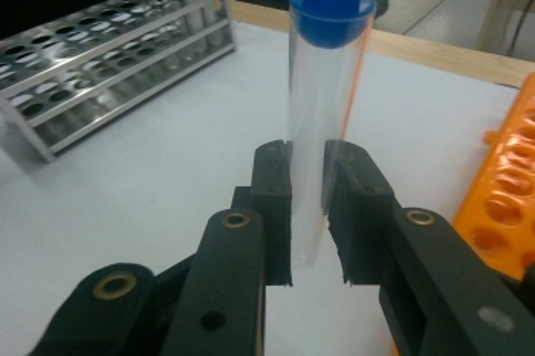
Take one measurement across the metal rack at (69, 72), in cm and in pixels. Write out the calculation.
Real span: about 23.9 cm
Edges: (1, 110), (230, 22)
Span in pixels = sqrt((230 - 1)^2 + (110 - 22)^2) = 245 px
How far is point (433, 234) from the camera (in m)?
0.068
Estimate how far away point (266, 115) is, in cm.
31.9
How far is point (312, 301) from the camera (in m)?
0.193
